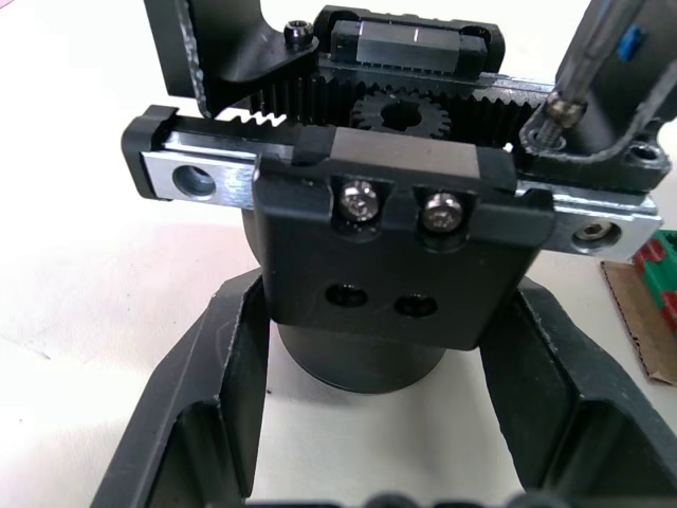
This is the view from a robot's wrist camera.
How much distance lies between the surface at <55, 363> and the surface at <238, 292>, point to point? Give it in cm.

Somewhere around 6.1 cm.

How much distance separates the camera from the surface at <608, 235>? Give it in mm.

Roughly 62 mm from the viewpoint.

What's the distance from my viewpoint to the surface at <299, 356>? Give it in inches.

3.6 in.

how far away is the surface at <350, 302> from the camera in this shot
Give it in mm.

I'd say 63 mm.

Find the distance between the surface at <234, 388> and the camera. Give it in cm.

Looks like 6.1 cm.

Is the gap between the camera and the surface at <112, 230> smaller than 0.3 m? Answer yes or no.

Yes

